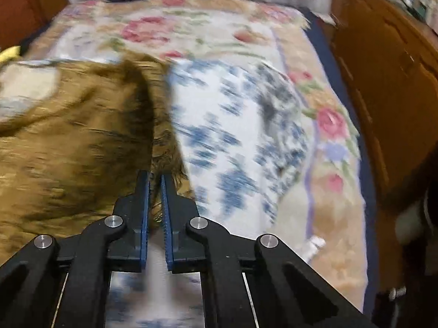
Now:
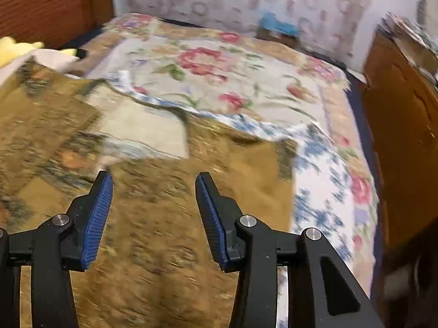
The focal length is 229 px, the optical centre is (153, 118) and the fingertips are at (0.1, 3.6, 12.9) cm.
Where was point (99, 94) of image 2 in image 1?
[7, 71]
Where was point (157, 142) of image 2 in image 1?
[32, 93]
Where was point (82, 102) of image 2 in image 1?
out of view
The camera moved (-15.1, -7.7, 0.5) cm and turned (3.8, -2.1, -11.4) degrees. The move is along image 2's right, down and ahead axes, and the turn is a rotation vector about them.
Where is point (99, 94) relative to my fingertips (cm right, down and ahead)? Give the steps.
In image 1: (7, 71)
Lens distortion: too large to triangulate
Estimated depth ≈ 36.5 cm
Right of the camera ≈ -8.8 cm
Down from the camera ≈ -3.9 cm
From the fingertips = (right, down, depth) - fingertips = (-8.8, -3.9, 36.5) - (0.1, 3.6, 12.9) = (-8.9, -7.5, 23.6) cm
Between the fingers? no
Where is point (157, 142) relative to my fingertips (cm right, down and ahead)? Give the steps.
In image 1: (32, 93)
Lens distortion: too large to triangulate
Estimated depth ≈ 28.1 cm
Right of the camera = (x - centre x) × depth / focal length = (157 - 153) × 28.1 / 229 = 0.5 cm
Down from the camera = (y - centre y) × depth / focal length = (142 - 118) × 28.1 / 229 = 2.9 cm
From the fingertips = (right, down, depth) - fingertips = (0.5, 2.9, 28.1) - (0.1, 3.6, 12.9) = (0.4, -0.7, 15.2) cm
Between the fingers? no
